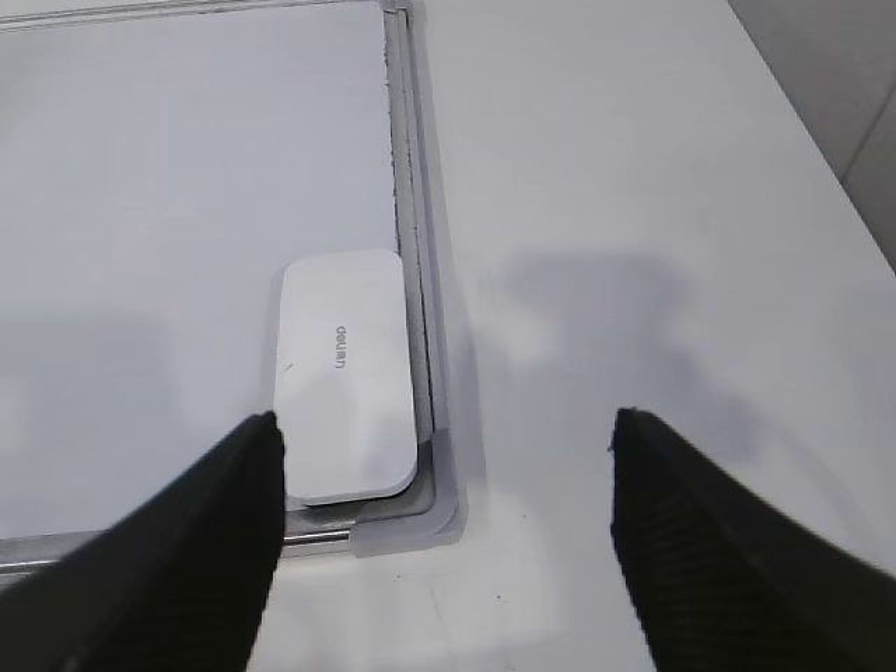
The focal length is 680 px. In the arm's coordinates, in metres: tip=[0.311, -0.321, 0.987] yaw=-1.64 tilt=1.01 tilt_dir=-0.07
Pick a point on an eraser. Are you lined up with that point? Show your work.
Eraser: pixel (346, 371)
Where the gripper would land, going straight down: (436, 632)
Gap right in the image: about -0.040 m
Gap up in the image: about 0.103 m
Image right, in the arm's axes = (cos(yaw), sin(yaw)) = (cos(-1.64), sin(-1.64)) = (-0.069, -0.998)
Image up, in the arm's axes = (-sin(yaw), cos(yaw)) = (0.998, -0.069)
Move = gap right * image right + gap up * image up = -0.040 * (-0.069, -0.998) + 0.103 * (0.998, -0.069) = (0.106, 0.033) m
Goal = tip + move = (0.311, -0.321) + (0.106, 0.033) = (0.417, -0.288) m
Distance to move = sqrt(0.106^2 + 0.033^2) = 0.111 m
Lined up (within 0.02 m)? 0.111 >= 0.02, so no
